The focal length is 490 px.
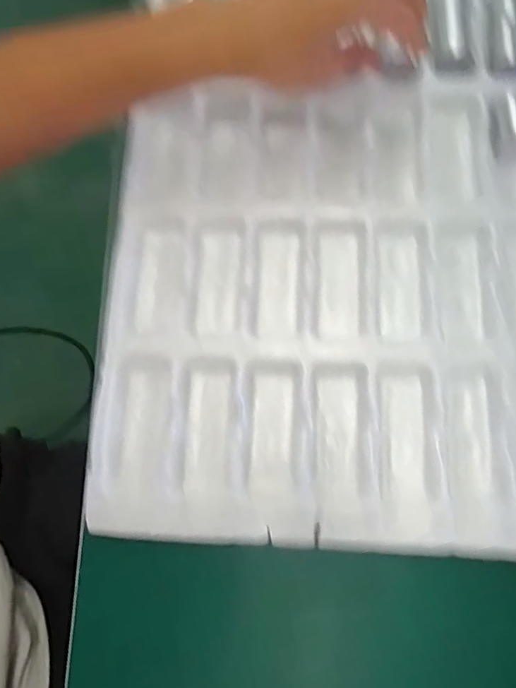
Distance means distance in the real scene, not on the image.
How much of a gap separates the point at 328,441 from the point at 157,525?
0.403 ft

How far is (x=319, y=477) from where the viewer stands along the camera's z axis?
0.317 meters

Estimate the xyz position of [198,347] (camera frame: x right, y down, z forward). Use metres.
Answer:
(-0.039, 0.003, 0.344)

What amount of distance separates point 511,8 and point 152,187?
12.53 inches

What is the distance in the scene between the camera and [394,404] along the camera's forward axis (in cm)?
32.9

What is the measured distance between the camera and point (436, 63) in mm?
386

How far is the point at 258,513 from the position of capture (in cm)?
31.0

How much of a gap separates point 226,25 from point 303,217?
0.125m

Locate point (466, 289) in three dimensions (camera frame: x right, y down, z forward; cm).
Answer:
(15.3, -3.9, 35.2)

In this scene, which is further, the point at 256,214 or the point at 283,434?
the point at 256,214

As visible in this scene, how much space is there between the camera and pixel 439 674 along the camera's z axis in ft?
1.241

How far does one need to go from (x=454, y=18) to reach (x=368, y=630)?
0.524 metres

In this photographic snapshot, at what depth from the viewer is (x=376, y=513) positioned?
0.981 ft

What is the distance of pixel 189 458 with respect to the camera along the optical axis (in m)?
0.331

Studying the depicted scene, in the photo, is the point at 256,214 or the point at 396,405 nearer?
the point at 396,405

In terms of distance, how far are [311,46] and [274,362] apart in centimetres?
21.0

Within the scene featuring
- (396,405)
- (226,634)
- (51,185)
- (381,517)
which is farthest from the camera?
(51,185)

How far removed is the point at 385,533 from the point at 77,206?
4.329ft

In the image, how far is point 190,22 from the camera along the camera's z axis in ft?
1.035

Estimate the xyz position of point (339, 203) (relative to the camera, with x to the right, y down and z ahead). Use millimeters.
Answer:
(60, -100, 361)

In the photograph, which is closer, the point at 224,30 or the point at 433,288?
the point at 224,30

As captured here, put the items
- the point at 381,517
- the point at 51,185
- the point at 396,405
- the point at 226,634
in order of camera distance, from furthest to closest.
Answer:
the point at 51,185 → the point at 226,634 → the point at 396,405 → the point at 381,517

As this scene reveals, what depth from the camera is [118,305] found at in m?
0.365
